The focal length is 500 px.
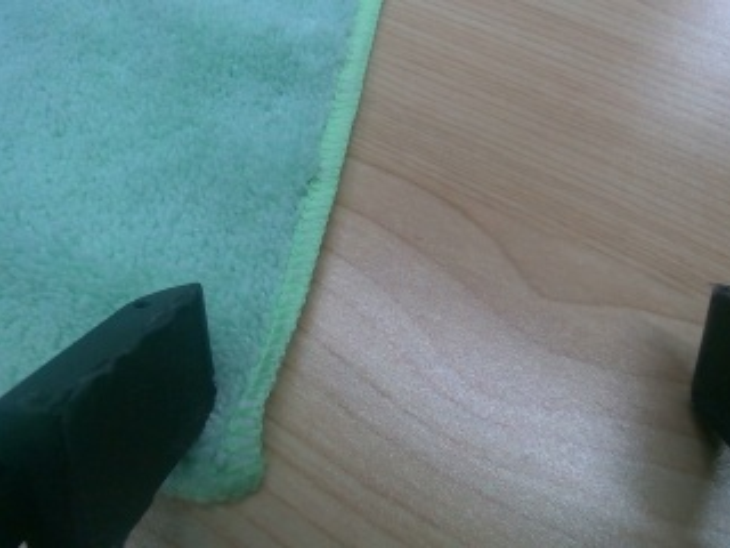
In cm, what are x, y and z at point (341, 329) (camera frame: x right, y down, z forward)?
(-0.5, 1.2, 10.5)

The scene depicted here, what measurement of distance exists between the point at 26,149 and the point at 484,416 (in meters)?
0.12

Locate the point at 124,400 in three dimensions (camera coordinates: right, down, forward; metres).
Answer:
(-0.030, 0.016, 0.066)

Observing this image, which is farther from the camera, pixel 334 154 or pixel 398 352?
pixel 334 154

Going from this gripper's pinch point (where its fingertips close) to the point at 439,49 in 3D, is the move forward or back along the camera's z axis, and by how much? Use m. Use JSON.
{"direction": "forward", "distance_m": 0.027}

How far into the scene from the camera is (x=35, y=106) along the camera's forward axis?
0.411ft

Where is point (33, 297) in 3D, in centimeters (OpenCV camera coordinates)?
(-6.3, 0.5, 10.0)

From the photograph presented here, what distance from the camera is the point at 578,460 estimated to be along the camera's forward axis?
90mm

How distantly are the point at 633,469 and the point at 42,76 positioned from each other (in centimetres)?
16.3

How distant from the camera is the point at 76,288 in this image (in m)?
0.10

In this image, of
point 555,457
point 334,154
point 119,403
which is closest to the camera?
point 119,403

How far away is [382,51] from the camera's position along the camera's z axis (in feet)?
0.46

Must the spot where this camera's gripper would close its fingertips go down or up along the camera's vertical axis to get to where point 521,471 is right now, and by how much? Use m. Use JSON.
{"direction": "down", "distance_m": 0.030}

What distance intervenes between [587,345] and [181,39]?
0.12 m

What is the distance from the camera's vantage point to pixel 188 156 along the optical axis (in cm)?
11.1

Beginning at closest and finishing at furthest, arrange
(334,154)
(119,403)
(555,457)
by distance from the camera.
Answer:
(119,403) < (555,457) < (334,154)

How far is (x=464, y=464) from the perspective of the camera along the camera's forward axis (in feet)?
0.30

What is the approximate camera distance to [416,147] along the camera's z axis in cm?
12.4

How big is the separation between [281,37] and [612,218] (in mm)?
94

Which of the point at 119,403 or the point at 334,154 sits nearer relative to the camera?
the point at 119,403

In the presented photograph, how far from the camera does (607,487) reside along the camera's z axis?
0.288 ft

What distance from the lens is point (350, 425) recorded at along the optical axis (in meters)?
0.10

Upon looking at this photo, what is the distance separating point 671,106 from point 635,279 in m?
0.05

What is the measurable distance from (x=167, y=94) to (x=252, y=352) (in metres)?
0.07

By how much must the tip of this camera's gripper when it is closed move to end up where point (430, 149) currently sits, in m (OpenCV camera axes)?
(-0.002, -0.038, 0.012)

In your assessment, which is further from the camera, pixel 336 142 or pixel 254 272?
pixel 336 142

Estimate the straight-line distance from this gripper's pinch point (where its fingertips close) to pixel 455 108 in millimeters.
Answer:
53
